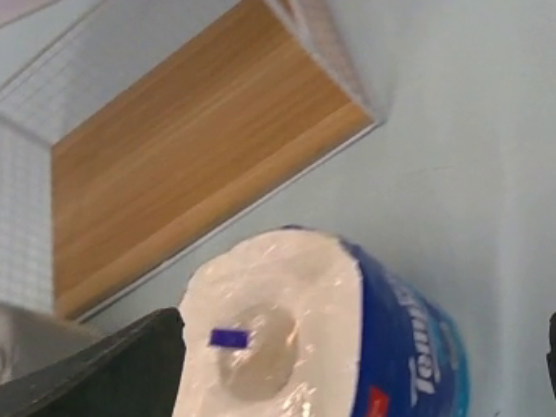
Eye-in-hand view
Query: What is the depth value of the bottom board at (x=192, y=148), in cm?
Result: 50.0 cm
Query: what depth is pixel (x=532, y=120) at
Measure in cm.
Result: 34.4 cm
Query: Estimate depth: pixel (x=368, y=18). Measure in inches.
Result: 18.1 in
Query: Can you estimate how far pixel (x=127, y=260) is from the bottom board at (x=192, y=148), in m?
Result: 0.097 m
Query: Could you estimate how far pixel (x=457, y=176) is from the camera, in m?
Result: 0.359 m
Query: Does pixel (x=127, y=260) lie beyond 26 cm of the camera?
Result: Yes
